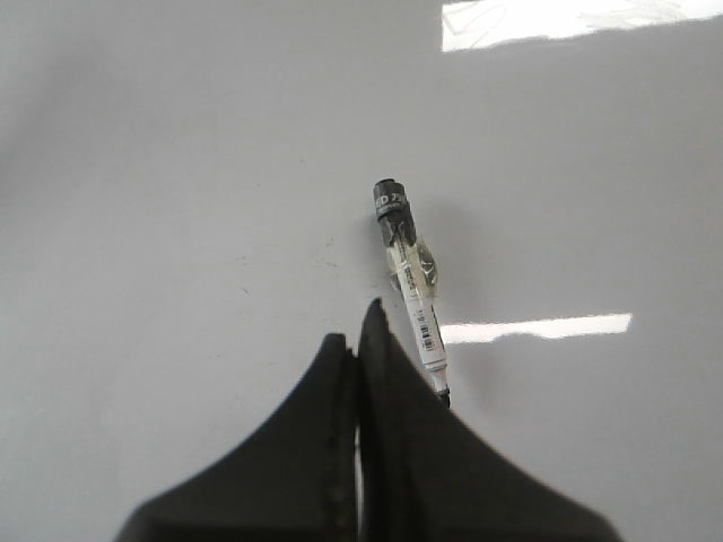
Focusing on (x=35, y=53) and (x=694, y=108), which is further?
(x=35, y=53)

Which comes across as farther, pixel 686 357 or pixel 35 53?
pixel 35 53

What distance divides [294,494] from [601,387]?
12.23 inches

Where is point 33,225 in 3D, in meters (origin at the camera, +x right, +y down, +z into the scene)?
(-0.220, -0.014, 0.374)

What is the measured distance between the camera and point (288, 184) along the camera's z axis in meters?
0.369

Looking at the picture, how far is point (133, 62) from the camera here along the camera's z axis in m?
0.395

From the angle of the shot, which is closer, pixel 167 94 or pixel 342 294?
pixel 342 294

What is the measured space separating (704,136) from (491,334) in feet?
0.615

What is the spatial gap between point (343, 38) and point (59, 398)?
30.1 centimetres

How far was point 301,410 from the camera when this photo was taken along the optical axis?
0.087 meters

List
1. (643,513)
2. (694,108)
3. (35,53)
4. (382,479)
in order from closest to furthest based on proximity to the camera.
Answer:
(382,479)
(643,513)
(694,108)
(35,53)

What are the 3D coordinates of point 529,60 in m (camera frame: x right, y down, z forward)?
(0.112, -0.125, 0.376)

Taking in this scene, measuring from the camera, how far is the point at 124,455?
34.0cm

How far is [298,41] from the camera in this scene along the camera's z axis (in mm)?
391

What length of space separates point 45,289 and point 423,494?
36.9 cm

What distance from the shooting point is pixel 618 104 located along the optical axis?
36.5cm

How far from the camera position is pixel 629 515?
0.313 metres

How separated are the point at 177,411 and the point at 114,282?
9.3 centimetres

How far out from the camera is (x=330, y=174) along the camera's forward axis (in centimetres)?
36.9

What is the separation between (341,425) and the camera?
0.085 meters

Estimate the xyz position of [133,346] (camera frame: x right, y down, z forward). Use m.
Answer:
(-0.145, 0.063, 0.353)

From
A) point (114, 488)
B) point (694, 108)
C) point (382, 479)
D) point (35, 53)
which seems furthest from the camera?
point (35, 53)

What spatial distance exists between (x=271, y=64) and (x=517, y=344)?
249 mm
